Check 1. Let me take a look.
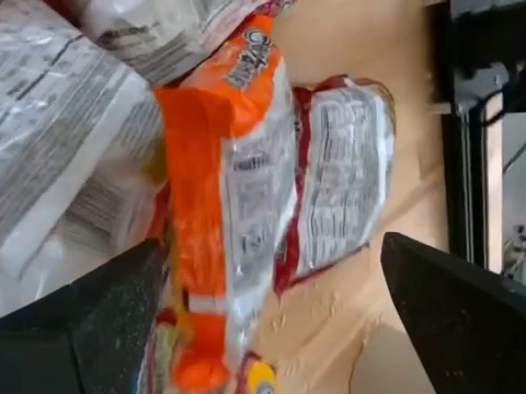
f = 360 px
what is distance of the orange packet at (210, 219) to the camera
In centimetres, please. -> Approximately 12.6 centimetres
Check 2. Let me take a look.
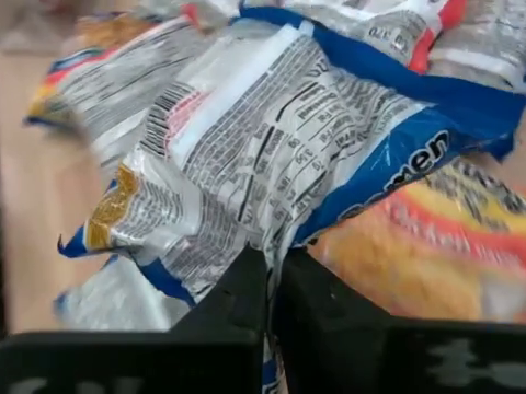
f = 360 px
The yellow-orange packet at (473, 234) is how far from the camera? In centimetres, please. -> Approximately 18.8 centimetres
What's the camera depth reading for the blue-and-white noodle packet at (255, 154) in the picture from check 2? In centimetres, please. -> Approximately 10.7 centimetres
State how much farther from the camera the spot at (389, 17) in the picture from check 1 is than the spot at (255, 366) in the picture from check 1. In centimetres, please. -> Approximately 9.8 centimetres
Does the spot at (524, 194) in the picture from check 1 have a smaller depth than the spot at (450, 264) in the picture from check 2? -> No
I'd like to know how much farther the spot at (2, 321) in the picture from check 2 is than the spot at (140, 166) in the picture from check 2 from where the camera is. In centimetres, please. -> Approximately 14.3 centimetres
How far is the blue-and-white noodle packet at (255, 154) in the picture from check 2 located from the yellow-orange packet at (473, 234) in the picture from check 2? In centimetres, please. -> Approximately 13.9 centimetres
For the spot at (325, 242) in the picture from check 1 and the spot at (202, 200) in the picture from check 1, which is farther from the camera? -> The spot at (325, 242) in the picture from check 1
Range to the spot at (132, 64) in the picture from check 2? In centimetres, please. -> Approximately 28.0 centimetres
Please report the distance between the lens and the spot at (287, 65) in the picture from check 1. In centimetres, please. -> Approximately 23.7 centimetres
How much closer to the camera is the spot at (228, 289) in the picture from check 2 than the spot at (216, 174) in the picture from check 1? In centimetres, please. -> 5.2 centimetres
